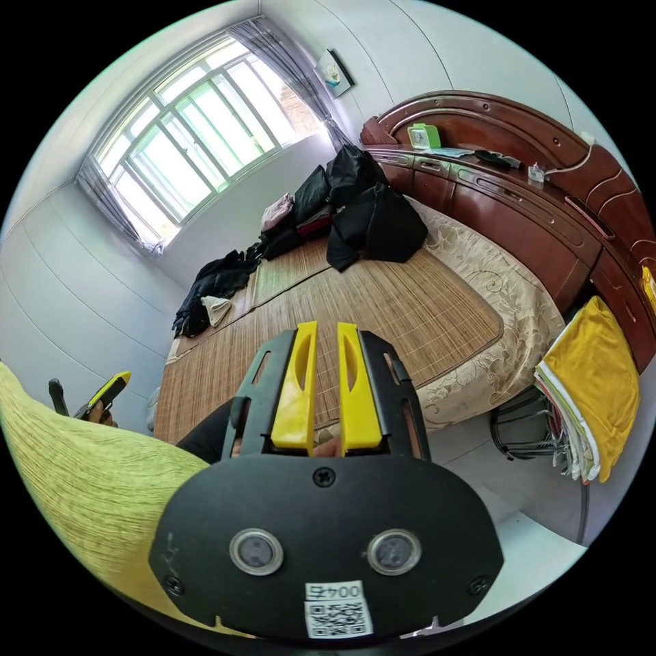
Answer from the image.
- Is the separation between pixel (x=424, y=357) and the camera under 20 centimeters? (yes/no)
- No
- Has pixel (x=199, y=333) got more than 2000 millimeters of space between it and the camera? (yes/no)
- No
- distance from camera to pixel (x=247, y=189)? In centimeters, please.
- 149 centimeters
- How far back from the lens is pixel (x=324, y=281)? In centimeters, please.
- 83 centimeters
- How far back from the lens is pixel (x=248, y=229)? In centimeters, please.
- 180 centimeters
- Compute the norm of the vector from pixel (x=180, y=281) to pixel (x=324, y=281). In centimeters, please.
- 239 centimeters
